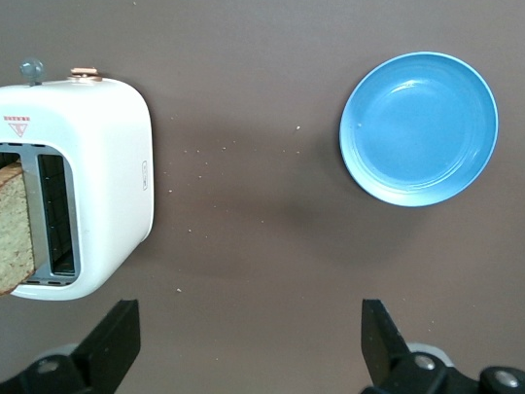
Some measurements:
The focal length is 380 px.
The left/right displacement of the empty blue plate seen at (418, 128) relative to the tool tip is 0.197 m right.
Distance from the claw tips to the white toaster is estimated at 0.305 m.
